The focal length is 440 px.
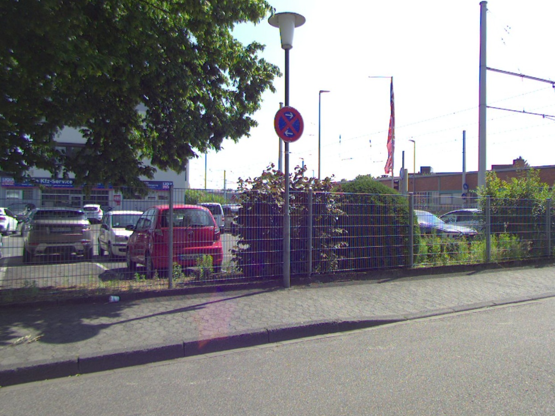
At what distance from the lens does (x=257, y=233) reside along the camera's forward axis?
8.27m

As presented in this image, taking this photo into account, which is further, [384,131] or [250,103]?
[384,131]

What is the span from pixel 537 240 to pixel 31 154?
11.9 metres

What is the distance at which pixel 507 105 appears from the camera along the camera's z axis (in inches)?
744

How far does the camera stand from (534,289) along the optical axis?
26.3 ft

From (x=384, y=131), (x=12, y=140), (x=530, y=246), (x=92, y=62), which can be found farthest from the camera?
(x=384, y=131)

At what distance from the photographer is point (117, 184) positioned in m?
7.84

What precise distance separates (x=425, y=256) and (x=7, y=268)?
10179 millimetres

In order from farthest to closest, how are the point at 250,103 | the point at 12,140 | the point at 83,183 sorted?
the point at 250,103, the point at 83,183, the point at 12,140

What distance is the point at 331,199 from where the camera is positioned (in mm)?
8391

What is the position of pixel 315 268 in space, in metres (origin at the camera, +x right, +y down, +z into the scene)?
(0.71, 1.08, 8.30)

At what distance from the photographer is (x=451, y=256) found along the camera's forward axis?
9.77m

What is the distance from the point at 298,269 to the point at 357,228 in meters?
1.70

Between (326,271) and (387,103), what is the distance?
1518cm

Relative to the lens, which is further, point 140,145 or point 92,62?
point 140,145

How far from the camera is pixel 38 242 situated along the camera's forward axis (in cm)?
1267

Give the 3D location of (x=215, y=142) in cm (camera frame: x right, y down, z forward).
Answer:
(-103, -105, 734)

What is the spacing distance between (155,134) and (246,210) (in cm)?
219

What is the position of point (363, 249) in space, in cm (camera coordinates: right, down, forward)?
(179, 82, 914)

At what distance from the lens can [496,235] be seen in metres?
11.1

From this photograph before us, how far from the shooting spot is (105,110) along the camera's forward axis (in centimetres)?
686

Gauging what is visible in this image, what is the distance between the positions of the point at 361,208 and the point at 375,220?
40 cm

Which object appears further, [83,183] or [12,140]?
[83,183]
